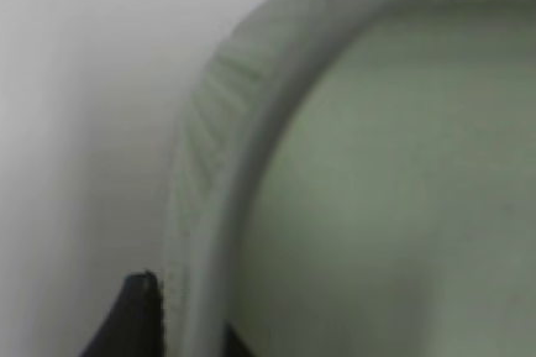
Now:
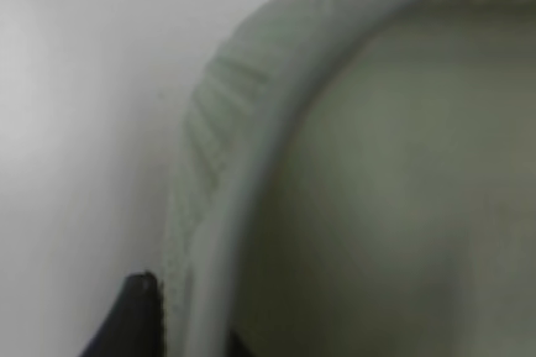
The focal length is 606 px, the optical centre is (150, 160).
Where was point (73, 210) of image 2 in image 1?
[64, 100]
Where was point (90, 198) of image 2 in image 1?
[83, 89]
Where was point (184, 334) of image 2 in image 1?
on the gripper
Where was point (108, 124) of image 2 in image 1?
[107, 11]
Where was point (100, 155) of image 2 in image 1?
[97, 44]
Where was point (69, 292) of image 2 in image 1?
[55, 186]
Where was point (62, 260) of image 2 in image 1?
[49, 152]
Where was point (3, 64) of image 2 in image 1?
out of view
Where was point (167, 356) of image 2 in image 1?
on the gripper
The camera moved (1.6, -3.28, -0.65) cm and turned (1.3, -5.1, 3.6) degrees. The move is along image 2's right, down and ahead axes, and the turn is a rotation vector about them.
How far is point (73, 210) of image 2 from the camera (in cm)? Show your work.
Match in image 1: (64, 100)
Lens distortion: small
With the camera's turn undone = (64, 100) rotated by (-1.3, 5.1, -3.6) degrees = (115, 118)
Shift in y = 118 - 210 = -92 px
Pixels from centre = 118 - 160 = -42 px
Depth = (focal length × move down - pixels from centre × move ahead) / shift = (606 × (-3.28) - (-42) × (-0.65)) / (-92) = (-1987.68 - 27.3) / (-92) = -2014.98 / (-92) = 21.9 cm
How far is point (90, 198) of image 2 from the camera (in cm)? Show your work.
Match in image 1: (83, 89)
Lens distortion: small
With the camera's turn undone = (83, 89) rotated by (-1.3, 5.1, -3.6) degrees = (133, 106)
Shift in y = 106 - 198 = -92 px
Pixels from centre = 106 - 160 = -54 px
Depth = (focal length × move down - pixels from centre × move ahead) / shift = (606 × (-3.28) - (-54) × (-0.65)) / (-92) = (-1987.68 - 35.1) / (-92) = -2022.78 / (-92) = 22.0 cm
